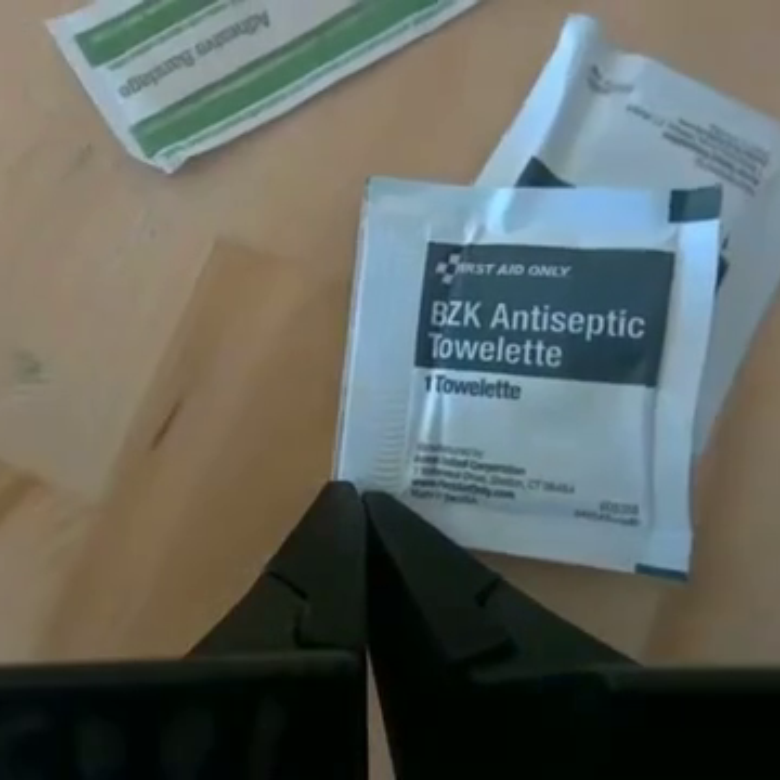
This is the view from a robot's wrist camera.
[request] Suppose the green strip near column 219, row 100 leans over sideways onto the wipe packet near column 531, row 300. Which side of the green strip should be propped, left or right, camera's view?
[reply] Right.
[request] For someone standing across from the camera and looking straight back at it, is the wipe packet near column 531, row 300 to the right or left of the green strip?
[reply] Left.
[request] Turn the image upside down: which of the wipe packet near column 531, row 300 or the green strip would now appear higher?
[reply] The wipe packet.
